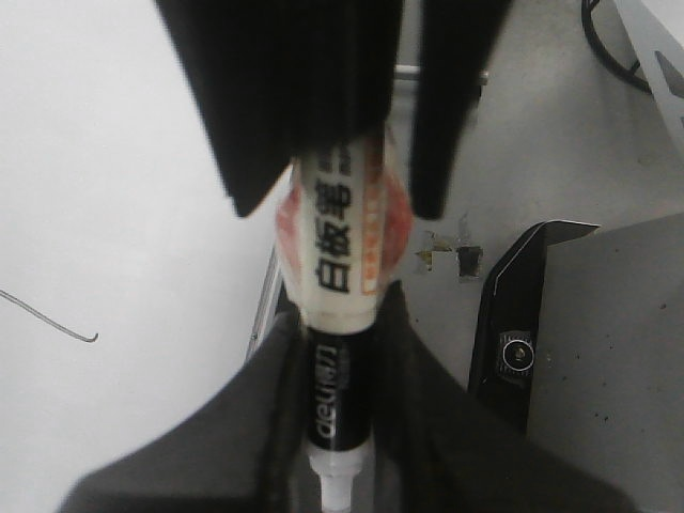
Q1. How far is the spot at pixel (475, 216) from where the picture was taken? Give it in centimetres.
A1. 114.2 centimetres.

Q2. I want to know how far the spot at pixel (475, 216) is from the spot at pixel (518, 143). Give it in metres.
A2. 0.196 metres.

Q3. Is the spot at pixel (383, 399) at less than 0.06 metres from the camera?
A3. Nope.

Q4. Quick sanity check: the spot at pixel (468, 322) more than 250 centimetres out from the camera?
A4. Nope.

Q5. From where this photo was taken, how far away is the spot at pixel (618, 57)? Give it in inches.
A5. 46.6 inches.

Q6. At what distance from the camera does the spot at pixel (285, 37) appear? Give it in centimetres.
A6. 7.6 centimetres.

